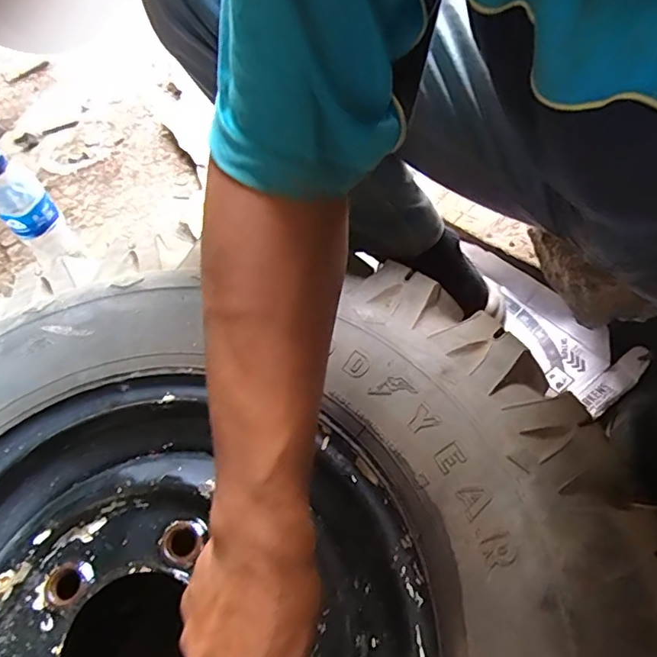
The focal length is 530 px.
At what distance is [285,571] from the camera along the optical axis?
0.283 m

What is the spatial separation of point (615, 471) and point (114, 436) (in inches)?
17.11

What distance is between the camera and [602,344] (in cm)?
61.5

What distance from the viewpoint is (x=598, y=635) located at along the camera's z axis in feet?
1.025

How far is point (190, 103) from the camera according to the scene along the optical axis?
1.025 metres

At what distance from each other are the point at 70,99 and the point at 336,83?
0.989 meters

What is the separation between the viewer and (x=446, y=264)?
0.593m

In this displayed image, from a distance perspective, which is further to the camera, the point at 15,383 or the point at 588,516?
the point at 15,383

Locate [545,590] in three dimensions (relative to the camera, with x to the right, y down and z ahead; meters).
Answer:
(0.139, 0.168, 0.329)

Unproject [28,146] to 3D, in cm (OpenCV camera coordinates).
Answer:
(-55.1, -33.3, 99.7)

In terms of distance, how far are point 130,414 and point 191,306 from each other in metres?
0.117

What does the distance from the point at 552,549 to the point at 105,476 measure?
361mm

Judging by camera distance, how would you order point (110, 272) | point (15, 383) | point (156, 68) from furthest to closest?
point (156, 68) > point (110, 272) > point (15, 383)

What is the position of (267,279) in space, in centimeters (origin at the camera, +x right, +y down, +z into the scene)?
(-3.3, -2.6, 28.5)

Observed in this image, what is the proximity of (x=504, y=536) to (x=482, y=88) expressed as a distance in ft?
1.107

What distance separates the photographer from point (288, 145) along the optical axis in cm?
28.1

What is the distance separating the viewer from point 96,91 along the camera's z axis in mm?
1051

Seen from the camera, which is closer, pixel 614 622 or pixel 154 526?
pixel 614 622

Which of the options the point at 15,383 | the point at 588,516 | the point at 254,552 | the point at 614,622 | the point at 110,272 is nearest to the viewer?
the point at 254,552

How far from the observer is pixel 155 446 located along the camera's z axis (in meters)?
0.500

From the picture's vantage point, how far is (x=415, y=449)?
40.1 centimetres

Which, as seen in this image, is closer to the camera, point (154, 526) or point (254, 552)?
point (254, 552)

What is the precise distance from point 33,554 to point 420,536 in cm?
30.8
